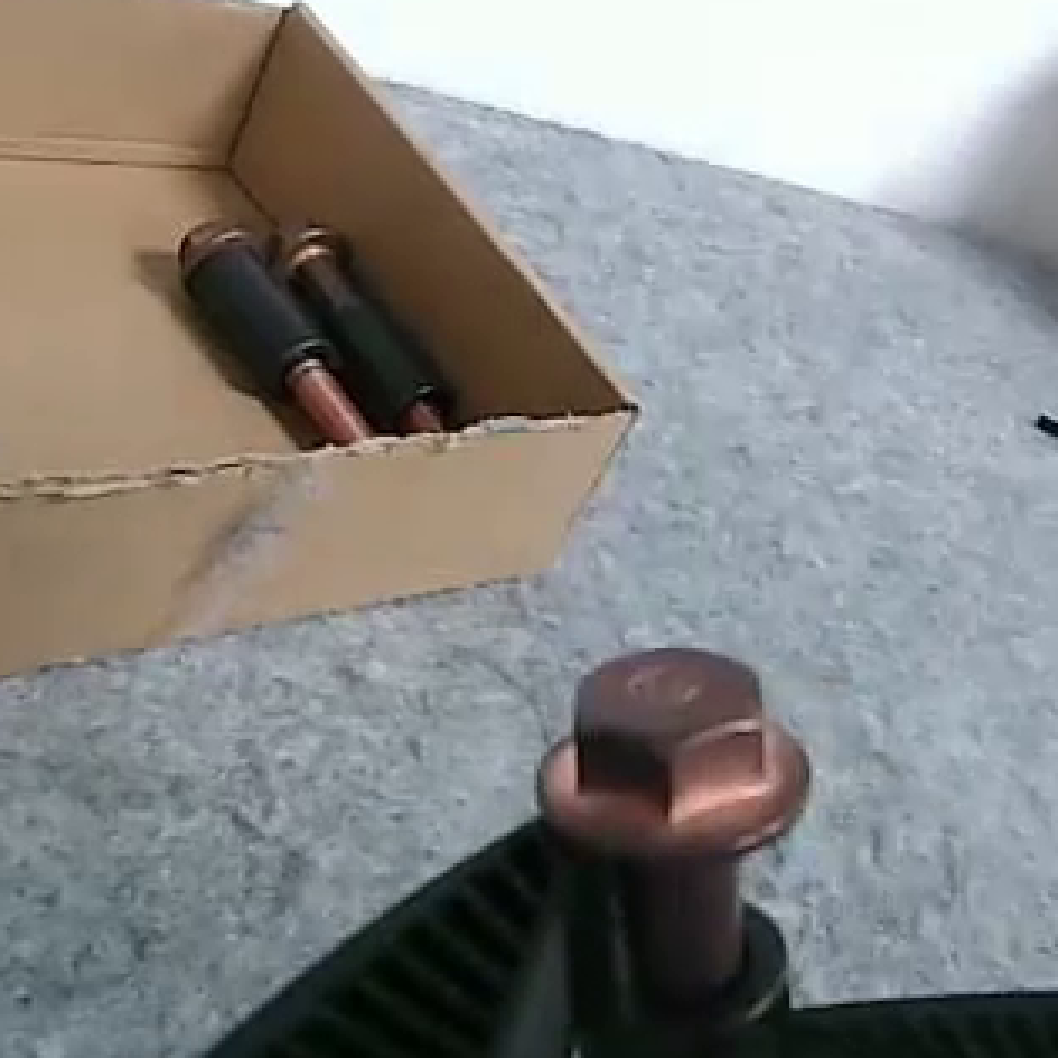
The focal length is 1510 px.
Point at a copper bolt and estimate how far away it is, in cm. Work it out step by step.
Location: (676, 777)
Endpoints: (607, 859), (799, 748)
Size in the image = sqrt((799 - 607)**2 + (859 - 748)**2) = 222 px
True size ~ 1.6 cm
Distance from the camera = focal length * true size / size in the image = 1510 * 1.6 / 222 = 10.9 cm
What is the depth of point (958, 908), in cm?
33.0
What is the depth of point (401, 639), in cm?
30.9
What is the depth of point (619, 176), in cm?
51.5
